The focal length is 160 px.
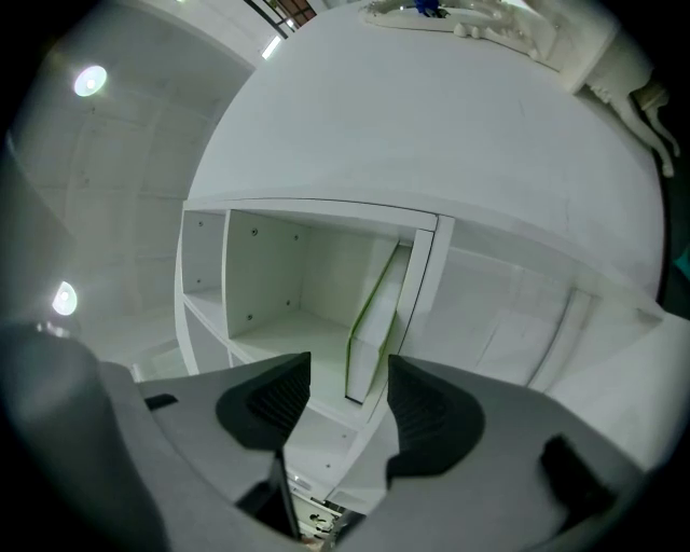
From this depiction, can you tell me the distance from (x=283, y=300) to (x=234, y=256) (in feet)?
0.621

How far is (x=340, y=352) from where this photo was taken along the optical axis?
0.329m

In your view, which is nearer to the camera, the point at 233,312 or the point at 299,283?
the point at 233,312

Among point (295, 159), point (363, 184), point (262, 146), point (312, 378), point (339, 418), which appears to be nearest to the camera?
point (339, 418)

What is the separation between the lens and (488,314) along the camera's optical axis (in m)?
0.310

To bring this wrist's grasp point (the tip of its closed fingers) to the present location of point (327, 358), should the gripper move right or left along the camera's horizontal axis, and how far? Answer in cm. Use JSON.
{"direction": "left", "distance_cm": 3.2}

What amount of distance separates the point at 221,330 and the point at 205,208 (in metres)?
0.271

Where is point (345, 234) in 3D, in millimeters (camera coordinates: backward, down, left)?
(-411, -102, 3)

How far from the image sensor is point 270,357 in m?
0.272

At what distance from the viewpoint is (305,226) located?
422 mm

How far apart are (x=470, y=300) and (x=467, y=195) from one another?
0.792 feet

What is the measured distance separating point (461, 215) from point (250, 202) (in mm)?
261

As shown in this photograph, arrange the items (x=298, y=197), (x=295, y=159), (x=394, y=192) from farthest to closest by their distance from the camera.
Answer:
(x=295, y=159), (x=298, y=197), (x=394, y=192)

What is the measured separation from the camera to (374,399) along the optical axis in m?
0.172

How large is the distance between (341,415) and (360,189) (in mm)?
293

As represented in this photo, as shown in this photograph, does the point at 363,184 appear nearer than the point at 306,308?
Yes

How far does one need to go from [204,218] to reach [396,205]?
571 millimetres

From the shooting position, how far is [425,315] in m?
0.144

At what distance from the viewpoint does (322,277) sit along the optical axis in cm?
45.1

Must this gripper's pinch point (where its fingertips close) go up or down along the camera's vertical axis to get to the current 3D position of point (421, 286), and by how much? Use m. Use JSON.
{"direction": "up", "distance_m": 0.042}

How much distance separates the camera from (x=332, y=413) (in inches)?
7.82

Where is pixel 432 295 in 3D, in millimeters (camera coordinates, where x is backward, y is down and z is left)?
(-139, 20, -80)

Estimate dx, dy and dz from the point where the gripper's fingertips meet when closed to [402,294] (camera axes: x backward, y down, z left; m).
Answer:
(-0.041, -0.034, -0.060)

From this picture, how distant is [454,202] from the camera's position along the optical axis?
0.382 feet

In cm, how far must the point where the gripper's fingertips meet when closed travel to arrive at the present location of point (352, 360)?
5.5

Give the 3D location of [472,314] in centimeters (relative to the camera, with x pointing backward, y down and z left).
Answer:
(-32.6, 9.6, -30.1)

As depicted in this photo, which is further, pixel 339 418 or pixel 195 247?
pixel 195 247
